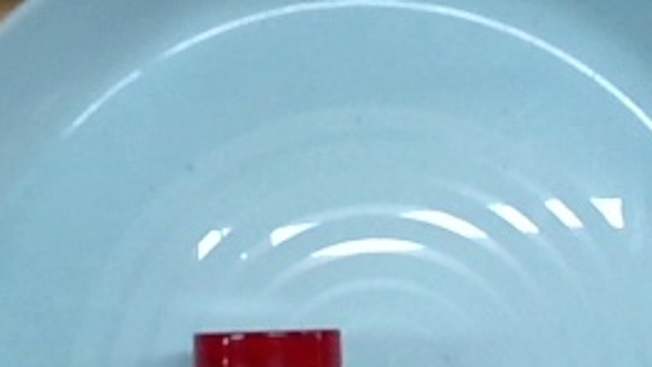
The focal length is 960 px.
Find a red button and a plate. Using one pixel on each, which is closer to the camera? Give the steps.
Red button: at (303, 350), depth: about 13.9 cm
Plate: at (417, 120), depth: about 17.9 cm
Depths: 13.9 < 17.9
Closer to the camera: red button
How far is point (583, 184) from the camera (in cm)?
18.3
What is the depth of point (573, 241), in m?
0.182
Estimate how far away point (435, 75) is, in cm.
17.9
